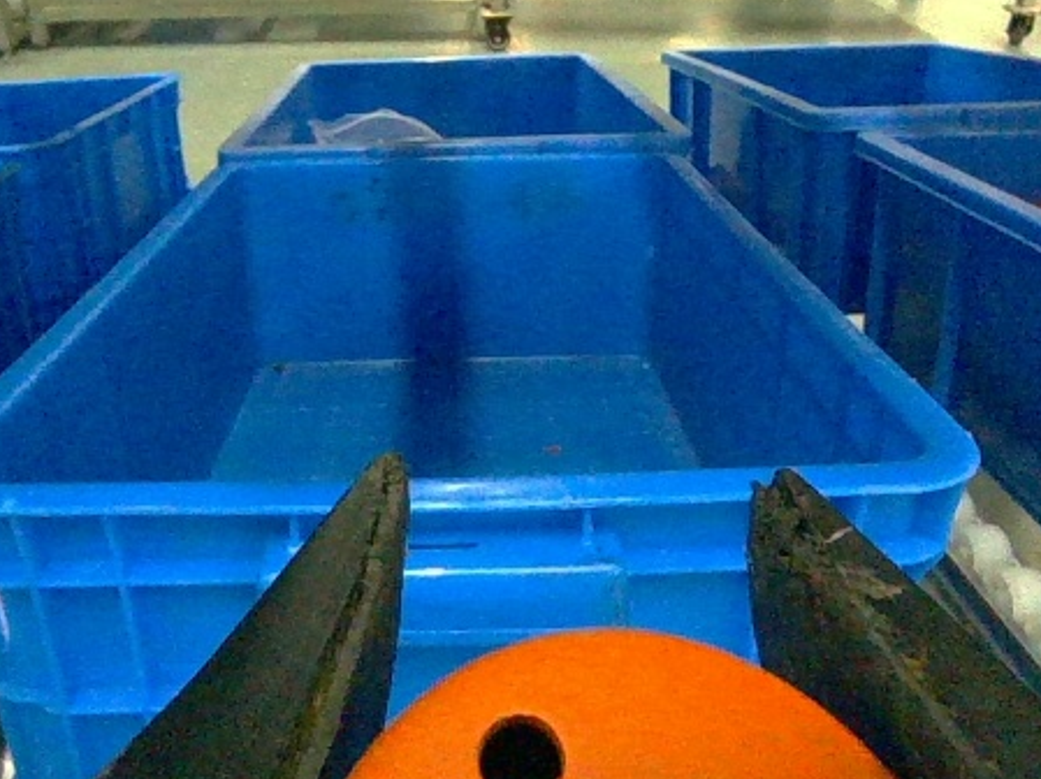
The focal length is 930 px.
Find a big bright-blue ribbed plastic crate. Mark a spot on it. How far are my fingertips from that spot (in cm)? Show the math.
Where the fingertips would meet: pixel (546, 476), depth ≈ 10.1 cm
Big bright-blue ribbed plastic crate: pixel (490, 105), depth ≈ 111.1 cm
Ahead = object depth - fingertip depth = 111.1 - 10.1 = 101.0 cm
Right of the fingertips ≈ 2.2 cm
Down from the fingertips ≈ -21.6 cm
Straight-line distance = √(ahead² + right² + down²) = √(101.0² + 2.2² + (-21.6)²) = 103.3 cm
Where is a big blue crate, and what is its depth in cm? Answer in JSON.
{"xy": [583, 351], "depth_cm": 71.4}
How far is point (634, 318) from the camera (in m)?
0.70
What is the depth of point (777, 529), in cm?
8.8
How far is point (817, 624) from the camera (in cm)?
7.9
